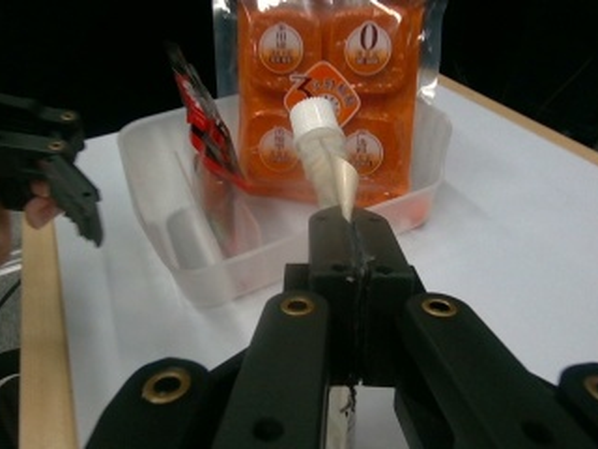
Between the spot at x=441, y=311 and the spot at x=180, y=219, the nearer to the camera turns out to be the spot at x=441, y=311.
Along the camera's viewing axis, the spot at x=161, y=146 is 344 mm out.
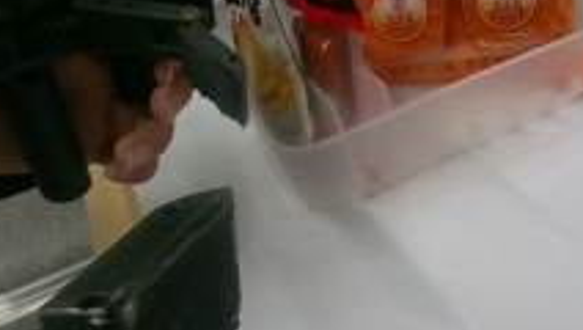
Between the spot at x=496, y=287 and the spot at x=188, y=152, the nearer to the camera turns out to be the spot at x=496, y=287.
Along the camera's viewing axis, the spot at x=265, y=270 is 317 mm out.
